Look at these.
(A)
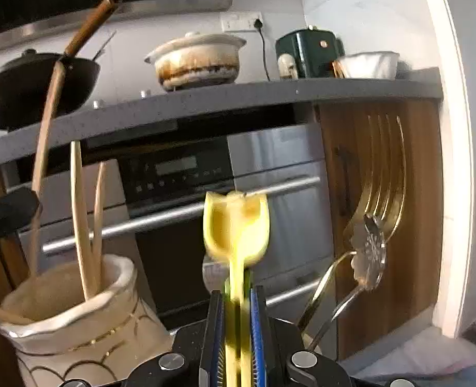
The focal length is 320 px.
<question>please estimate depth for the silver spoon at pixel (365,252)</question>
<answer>110 millimeters.</answer>
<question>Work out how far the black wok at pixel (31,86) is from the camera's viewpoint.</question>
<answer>549 millimeters.</answer>
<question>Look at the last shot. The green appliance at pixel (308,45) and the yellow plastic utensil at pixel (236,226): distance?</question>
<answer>1011 millimeters.</answer>
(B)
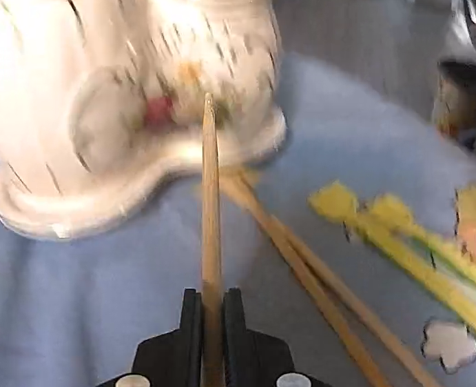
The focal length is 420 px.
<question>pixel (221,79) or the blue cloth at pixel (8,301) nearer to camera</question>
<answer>The blue cloth at pixel (8,301).</answer>
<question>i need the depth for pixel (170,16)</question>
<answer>189 millimeters.</answer>
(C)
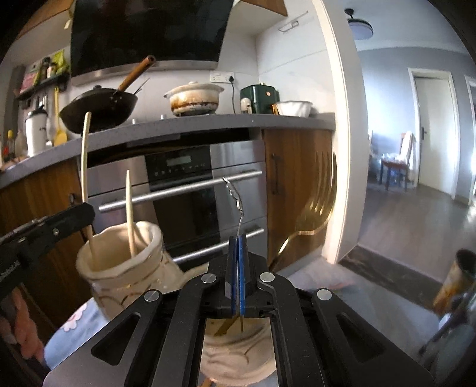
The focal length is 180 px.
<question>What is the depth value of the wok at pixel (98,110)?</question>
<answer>445 millimeters.</answer>
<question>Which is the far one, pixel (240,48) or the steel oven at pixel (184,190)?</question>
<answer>Pixel (240,48).</answer>
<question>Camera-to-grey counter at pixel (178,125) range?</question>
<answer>433 millimeters.</answer>
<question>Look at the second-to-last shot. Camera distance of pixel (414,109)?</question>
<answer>1462 millimeters.</answer>
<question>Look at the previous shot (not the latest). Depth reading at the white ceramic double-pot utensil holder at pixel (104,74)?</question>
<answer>167 millimeters.</answer>
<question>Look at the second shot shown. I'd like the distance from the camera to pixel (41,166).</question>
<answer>195 millimeters.</answer>
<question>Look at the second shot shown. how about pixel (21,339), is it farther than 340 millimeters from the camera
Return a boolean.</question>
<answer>False</answer>
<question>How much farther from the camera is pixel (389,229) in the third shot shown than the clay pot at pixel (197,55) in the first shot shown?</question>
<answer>418 millimeters.</answer>
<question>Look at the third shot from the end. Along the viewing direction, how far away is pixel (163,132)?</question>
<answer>576 millimeters.</answer>
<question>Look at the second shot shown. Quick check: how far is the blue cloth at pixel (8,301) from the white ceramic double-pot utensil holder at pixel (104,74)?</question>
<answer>113 millimeters.</answer>
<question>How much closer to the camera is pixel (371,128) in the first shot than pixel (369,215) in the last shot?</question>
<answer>737 millimeters.</answer>
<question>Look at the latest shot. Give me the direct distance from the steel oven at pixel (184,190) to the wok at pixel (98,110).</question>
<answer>447 millimeters.</answer>
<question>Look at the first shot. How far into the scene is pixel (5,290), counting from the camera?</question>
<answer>427 millimeters.</answer>
